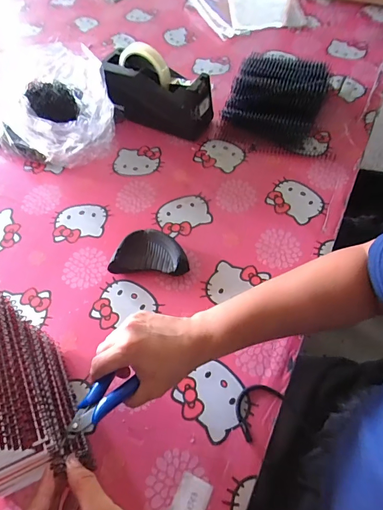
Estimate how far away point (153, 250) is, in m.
0.490
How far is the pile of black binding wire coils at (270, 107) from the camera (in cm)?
66.9
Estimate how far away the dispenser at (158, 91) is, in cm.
63.5
